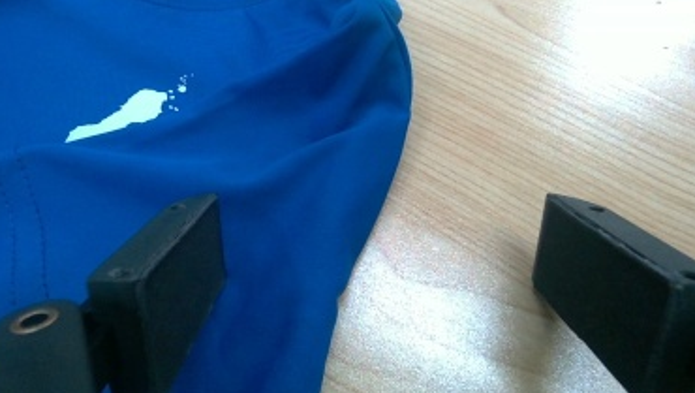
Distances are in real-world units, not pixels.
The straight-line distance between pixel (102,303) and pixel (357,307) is 6 centimeters.
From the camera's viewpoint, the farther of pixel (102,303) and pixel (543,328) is pixel (543,328).
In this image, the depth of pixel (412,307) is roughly 10 centimeters.
